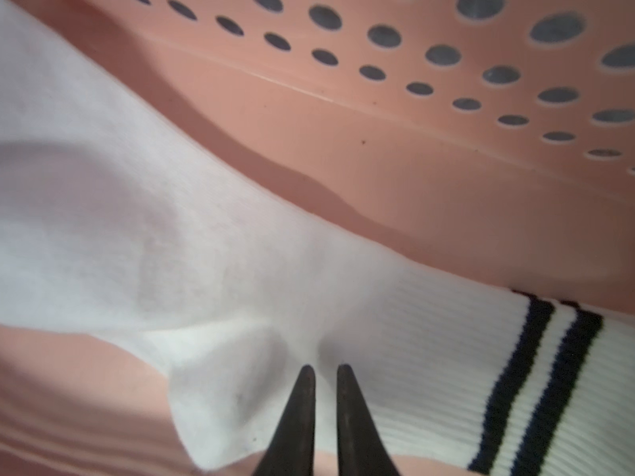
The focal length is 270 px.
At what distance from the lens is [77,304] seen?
0.082 meters

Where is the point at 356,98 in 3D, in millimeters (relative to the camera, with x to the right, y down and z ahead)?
(14, -46, 92)

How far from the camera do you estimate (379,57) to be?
2.87 inches

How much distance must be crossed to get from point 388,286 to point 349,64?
0.236 ft

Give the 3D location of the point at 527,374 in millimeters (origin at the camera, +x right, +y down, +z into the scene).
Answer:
(80, 49, 101)

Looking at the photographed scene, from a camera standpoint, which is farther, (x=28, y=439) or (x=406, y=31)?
(x=28, y=439)

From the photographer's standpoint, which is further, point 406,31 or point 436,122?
point 436,122

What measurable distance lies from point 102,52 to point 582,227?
0.188 meters

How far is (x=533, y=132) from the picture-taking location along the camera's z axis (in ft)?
0.259

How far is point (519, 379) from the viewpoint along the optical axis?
101mm

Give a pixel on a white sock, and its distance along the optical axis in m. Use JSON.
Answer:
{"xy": [147, 206], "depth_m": 0.091}

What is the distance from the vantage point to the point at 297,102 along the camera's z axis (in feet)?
0.323

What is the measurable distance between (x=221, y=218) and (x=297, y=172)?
3.2cm

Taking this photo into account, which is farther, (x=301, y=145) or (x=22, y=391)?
(x=22, y=391)

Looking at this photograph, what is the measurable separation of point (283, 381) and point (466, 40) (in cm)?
11.3

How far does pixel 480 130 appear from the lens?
8.7 centimetres

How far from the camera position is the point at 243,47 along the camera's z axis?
8.7cm

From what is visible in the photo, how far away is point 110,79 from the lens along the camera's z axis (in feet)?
0.288
